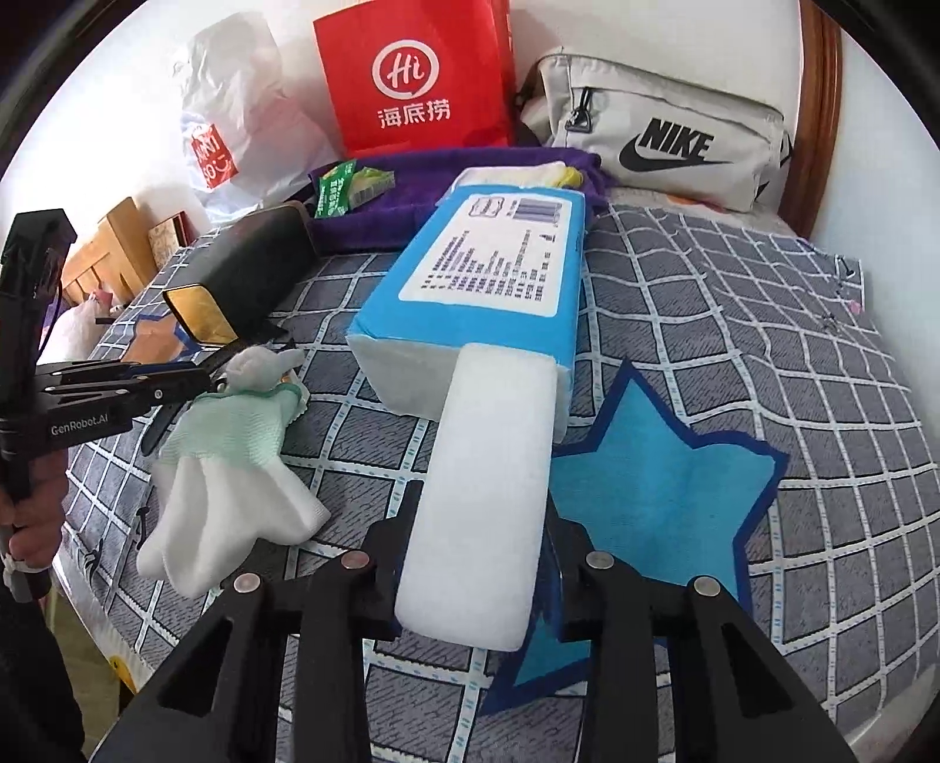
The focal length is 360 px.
### Suppose a laser rangefinder on the camera measures both. Which reflection returns later, the white translucent soft block at (471, 560) or the blue tissue pack?
the blue tissue pack

### Someone ordered these by distance from the lens, farthest first: the white translucent soft block at (471, 560), then the blue tissue pack. Is that correct or wrong?
wrong

